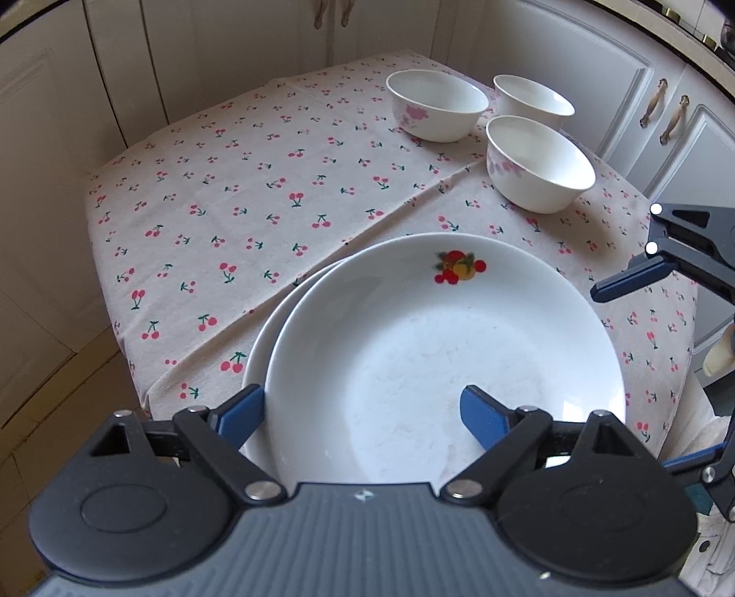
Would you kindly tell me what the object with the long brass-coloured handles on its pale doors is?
It is a kitchen cabinet.
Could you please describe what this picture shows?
A gripper reaches over stacked white plates on a table with a cherry-patterned cloth, with three small white bowls or cups behind them, pale kitchen cabinets in the background and part of another gripper at the right.
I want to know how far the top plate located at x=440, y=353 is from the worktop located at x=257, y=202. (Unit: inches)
7.5 inches
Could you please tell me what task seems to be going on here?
A robotic gripper seems to be handling one of the stacked dishes on the table.
